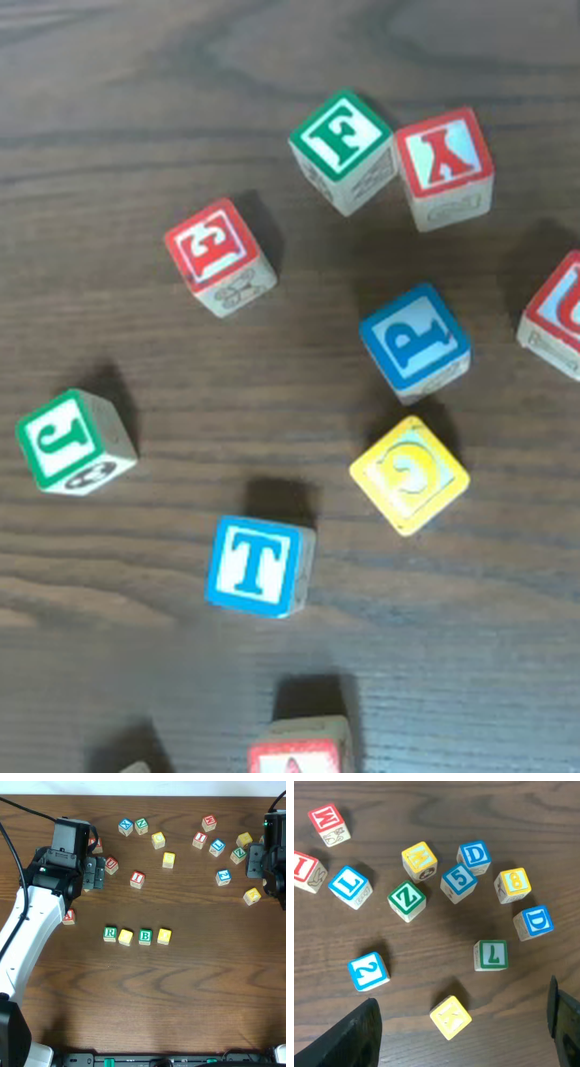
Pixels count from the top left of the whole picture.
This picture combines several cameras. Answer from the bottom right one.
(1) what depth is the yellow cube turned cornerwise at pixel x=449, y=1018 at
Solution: 9.8 inches
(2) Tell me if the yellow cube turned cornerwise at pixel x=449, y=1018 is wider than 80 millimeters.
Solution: no
